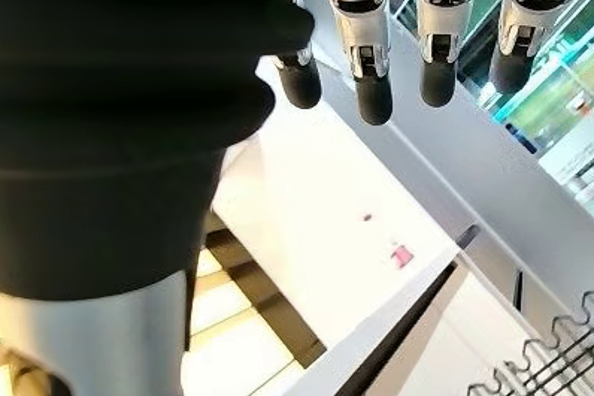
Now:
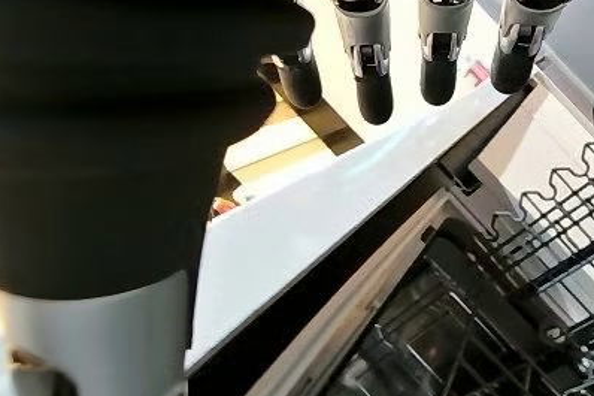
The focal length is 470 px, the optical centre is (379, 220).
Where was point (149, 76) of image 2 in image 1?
on the gripper
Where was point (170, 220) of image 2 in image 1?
on the gripper
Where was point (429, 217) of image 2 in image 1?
out of view
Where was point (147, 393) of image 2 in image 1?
on the gripper
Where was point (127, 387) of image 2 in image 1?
on the gripper
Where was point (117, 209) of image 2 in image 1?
on the gripper
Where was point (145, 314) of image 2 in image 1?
on the gripper
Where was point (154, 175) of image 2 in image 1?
on the gripper
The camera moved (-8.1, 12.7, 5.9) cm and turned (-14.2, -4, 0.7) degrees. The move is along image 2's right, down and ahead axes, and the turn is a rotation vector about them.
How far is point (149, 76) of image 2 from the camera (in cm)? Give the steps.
Match in image 1: it moves with the camera, so can't triangulate
Depth ~ 5.3 cm
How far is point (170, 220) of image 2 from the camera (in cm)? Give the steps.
Match in image 1: it moves with the camera, so can't triangulate
Depth ~ 6.3 cm
